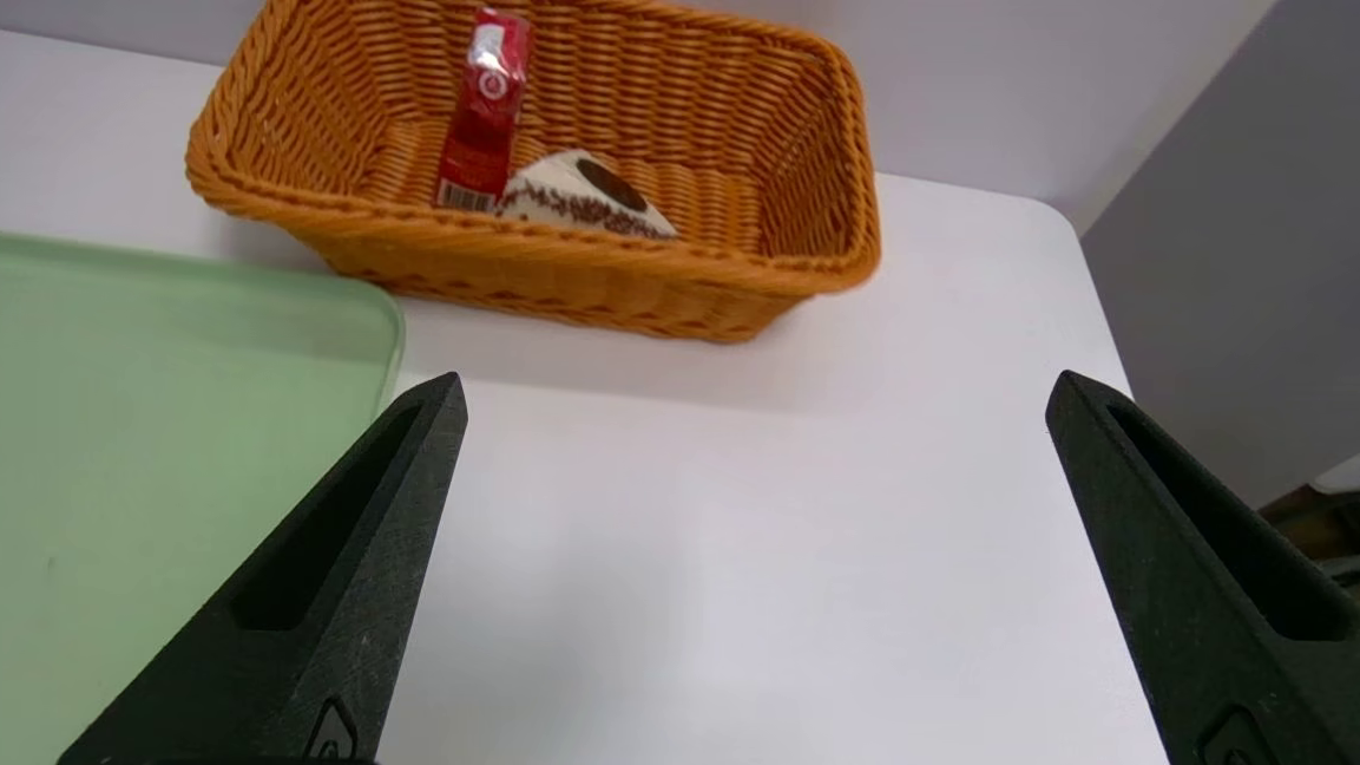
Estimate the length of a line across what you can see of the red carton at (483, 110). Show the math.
Real span ≈ 2.7 cm
Edge pixels: (458, 106), (518, 117)
Span in the image = √((518 - 458)² + (117 - 106)²) = 61 px
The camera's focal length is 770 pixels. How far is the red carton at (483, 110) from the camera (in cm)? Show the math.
Distance = focal length × real span / span in the image = 770 × 2.7 / 61 = 34.1 cm
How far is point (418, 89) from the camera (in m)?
0.43
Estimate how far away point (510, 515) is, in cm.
34.0
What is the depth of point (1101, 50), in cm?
43.9
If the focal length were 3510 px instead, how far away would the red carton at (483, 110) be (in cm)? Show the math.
Distance = focal length × real span / span in the image = 3510 × 2.7 / 61 = 155.4 cm
